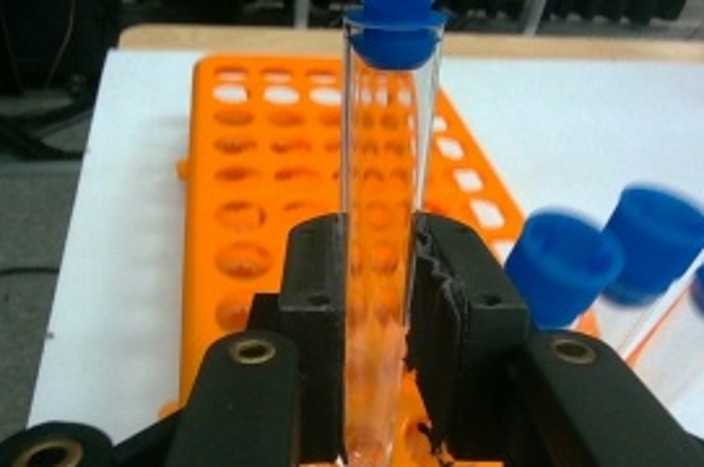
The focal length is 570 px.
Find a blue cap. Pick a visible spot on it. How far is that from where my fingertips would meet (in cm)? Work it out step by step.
Where the fingertips would meet: pixel (372, 282), depth ≈ 11.4 cm
Blue cap: pixel (565, 263), depth ≈ 8.9 cm
Ahead = object depth − fingertip depth = 8.9 − 11.4 = -2.5 cm
Right of the fingertips ≈ 2.9 cm
Down from the fingertips ≈ -0.5 cm
Total distance = √(ahead² + right² + down²) = √((-2.5)² + 2.9² + (-0.5)²) = 3.9 cm
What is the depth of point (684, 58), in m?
0.55
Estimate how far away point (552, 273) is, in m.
0.08
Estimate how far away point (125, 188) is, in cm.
28.1
